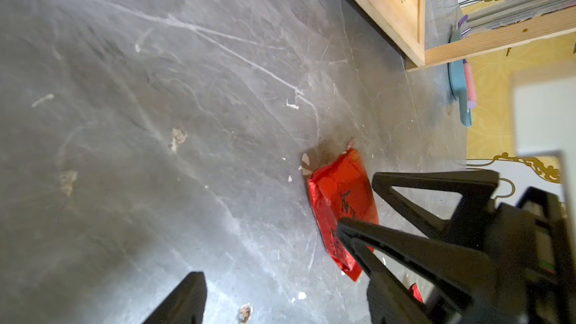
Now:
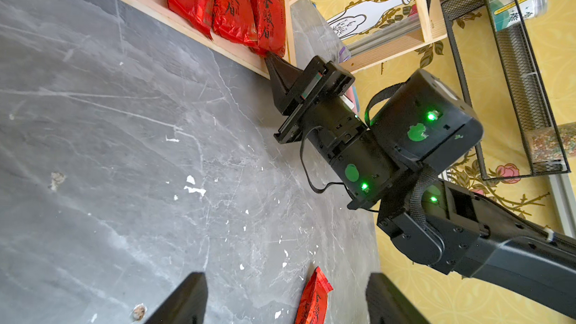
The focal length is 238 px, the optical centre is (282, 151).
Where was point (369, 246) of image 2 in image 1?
hidden
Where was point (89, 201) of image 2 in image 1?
[207, 170]
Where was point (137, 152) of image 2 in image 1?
[258, 116]
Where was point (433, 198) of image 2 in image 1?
moved
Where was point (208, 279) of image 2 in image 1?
[311, 282]
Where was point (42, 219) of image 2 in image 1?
[161, 186]
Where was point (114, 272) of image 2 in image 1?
[225, 261]
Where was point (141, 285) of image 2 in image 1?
[249, 280]
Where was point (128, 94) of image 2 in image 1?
[255, 39]
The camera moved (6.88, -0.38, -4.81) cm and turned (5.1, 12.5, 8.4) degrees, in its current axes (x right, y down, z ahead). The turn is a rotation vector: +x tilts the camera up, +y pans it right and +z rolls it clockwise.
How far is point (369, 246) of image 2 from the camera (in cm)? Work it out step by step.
In image 1: hidden, so can't triangulate
Depth ≈ 61.7 cm
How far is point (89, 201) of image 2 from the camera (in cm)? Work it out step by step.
In image 1: (207, 170)
Lens distortion: small
Corrected for the turn = (207, 170) rotated by (-5.1, -12.5, -8.4) degrees = (149, 211)
Shift in x = 149 − 89 = 60 px
Pixels from centre = 149 − 282 = -133 px
Depth = (focal length × move right − pixels from centre × move ahead) ÷ shift = (238 × 6.88 − (-133) × (-4.81)) ÷ 60 = (1637.44 − 639.73) ÷ 60 = 997.71 ÷ 60 = 16.6 cm
